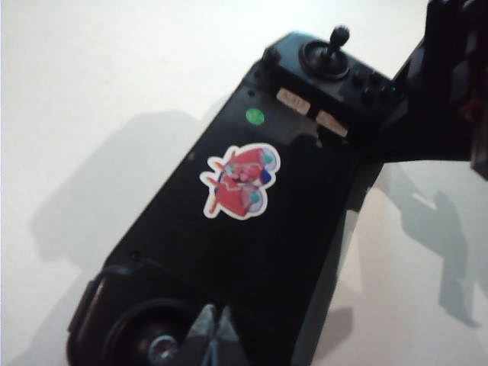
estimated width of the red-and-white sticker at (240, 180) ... 3.5 cm
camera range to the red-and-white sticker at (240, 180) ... 16.1 cm
